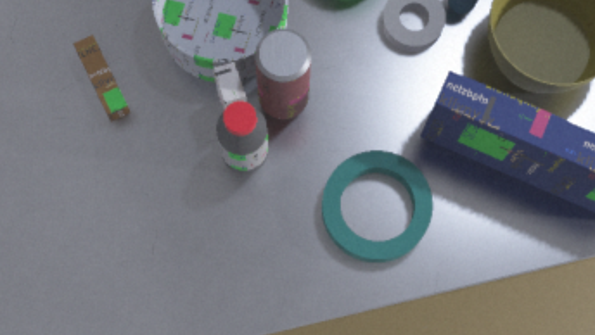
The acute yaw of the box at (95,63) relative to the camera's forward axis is 29 deg.
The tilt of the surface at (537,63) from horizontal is 0 deg.
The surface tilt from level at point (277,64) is 1 deg.
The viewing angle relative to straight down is 14 deg.
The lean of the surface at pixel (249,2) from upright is 90 deg.
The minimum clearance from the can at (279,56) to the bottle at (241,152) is 21 mm.
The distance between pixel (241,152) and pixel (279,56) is 101 mm.
